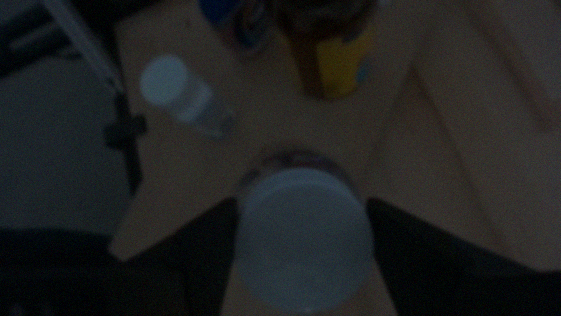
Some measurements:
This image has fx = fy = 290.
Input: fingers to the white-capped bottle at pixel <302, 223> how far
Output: 0.5 inches
